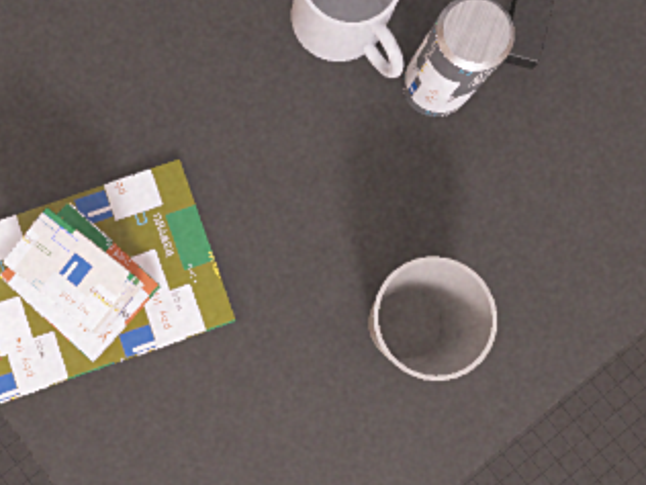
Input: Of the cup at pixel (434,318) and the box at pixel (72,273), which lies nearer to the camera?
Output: The box is in front.
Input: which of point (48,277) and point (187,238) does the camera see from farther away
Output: point (187,238)
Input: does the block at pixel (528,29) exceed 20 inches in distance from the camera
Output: Yes
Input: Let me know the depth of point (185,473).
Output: Depth: 29.2 inches.
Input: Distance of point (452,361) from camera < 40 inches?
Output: Yes
